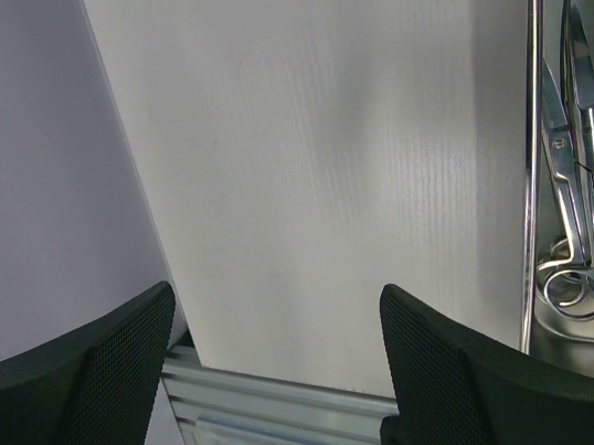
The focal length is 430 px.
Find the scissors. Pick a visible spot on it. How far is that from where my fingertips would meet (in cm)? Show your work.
Where the fingertips would meet: pixel (276, 290), depth ≈ 14.9 cm
Scissors: pixel (590, 265), depth ≈ 21.5 cm
Ahead = object depth - fingertip depth = 21.5 - 14.9 = 6.6 cm
Right of the fingertips ≈ 15.8 cm
Down from the fingertips ≈ -0.3 cm
Total distance = sqrt(ahead^2 + right^2 + down^2) = sqrt(6.6^2 + 15.8^2 + (-0.3)^2) = 17.1 cm
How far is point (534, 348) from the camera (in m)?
0.247
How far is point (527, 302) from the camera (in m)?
0.240
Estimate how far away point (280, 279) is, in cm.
31.2
